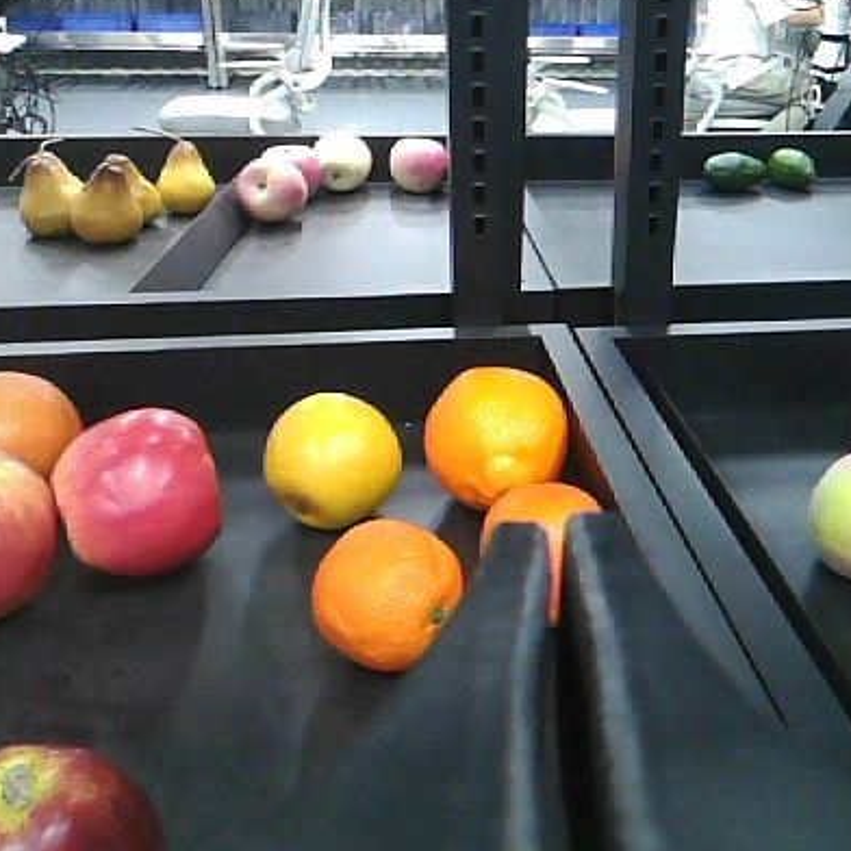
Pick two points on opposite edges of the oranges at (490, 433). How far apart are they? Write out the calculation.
True size ≈ 9.4 cm
Opposite edges: (427, 461), (563, 402)
Apparent size = sqrt((563 - 427)^2 + (461 - 402)^2) = 148 px
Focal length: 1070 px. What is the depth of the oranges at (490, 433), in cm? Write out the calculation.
Depth = focal length * true size / apparent size = 1070 * 9.4 / 148 = 68.0 cm
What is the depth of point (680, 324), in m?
0.93
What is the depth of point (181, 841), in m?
0.44
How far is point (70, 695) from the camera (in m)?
0.52
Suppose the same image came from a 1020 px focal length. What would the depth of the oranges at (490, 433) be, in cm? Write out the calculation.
Depth = focal length * true size / apparent size = 1020 * 9.4 / 148 = 64.8 cm
